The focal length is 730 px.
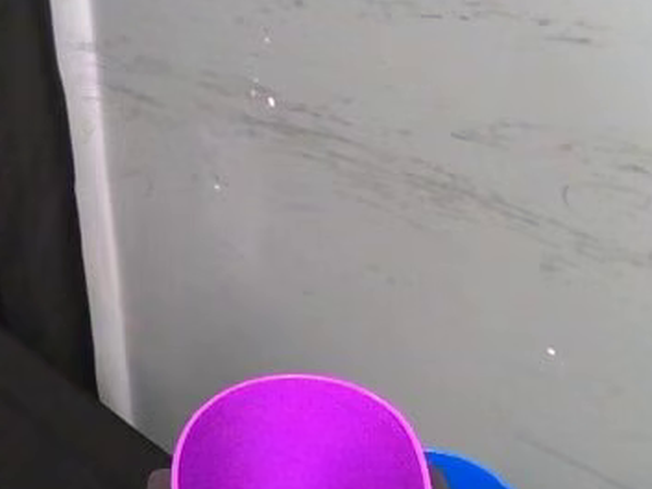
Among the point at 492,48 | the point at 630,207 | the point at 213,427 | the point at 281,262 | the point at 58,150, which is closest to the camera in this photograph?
the point at 213,427

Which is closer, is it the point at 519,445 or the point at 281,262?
the point at 519,445

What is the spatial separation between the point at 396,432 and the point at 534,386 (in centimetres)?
48.7

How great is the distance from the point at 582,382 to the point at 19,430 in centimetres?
43.4

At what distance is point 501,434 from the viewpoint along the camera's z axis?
652 mm

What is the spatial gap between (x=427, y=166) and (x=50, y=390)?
14.26 inches

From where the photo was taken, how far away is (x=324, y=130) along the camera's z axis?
2.259 ft

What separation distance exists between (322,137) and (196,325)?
1.189ft

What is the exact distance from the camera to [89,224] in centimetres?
97.4

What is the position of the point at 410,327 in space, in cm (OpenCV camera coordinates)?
(7.7, 7.8, 68.8)

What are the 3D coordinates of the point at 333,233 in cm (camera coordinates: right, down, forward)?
(0.6, -1.0, 72.0)

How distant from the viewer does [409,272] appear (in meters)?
0.67

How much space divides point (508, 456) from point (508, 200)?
0.766 feet

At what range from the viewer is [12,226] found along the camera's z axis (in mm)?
862

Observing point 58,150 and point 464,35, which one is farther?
point 58,150

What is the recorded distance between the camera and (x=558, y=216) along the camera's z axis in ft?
1.83

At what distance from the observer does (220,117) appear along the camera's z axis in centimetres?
78.6

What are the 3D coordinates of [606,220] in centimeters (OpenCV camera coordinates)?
(19.5, -1.6, 53.6)

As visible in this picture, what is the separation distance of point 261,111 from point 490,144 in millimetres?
257

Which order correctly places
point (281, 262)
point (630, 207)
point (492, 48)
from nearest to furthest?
point (630, 207)
point (492, 48)
point (281, 262)

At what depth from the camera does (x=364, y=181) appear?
0.68 m

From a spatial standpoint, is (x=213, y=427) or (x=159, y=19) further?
(x=159, y=19)

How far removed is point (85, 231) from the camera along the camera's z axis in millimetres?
970
